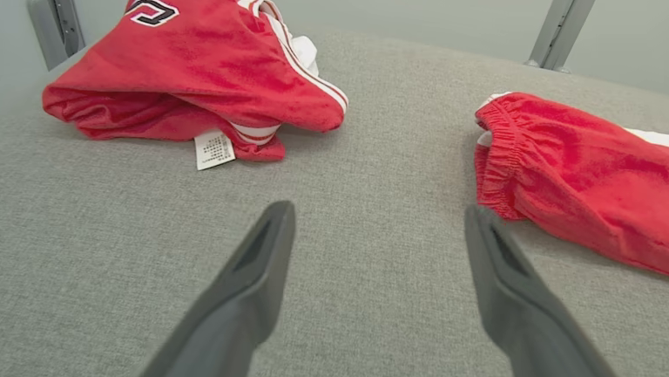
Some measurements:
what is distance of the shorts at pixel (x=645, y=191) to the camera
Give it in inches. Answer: I'd say 10.2 inches.
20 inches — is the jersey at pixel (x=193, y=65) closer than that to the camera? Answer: yes
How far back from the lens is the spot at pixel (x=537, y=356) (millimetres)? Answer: 66 millimetres, roughly.
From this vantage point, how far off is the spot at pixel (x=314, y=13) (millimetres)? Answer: Estimated at 872 millimetres.
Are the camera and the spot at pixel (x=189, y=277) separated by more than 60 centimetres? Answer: no
